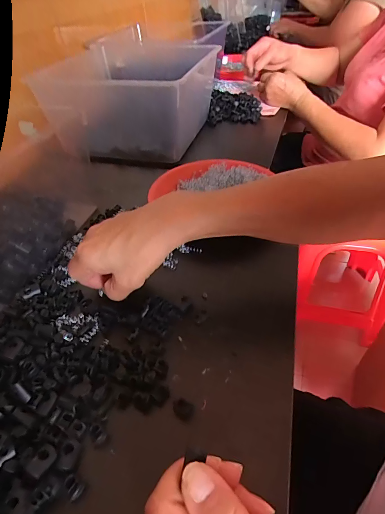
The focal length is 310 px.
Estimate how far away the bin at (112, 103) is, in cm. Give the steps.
Edges: (27, 83), (211, 98)
Physical size ≈ 39.4 cm
Apparent size = √((211 - 27)² + (98 - 83)²) = 185 px
Distance from the camera = focal length × physical size / apparent size = 310 × 39.4 / 185 = 66.0 cm
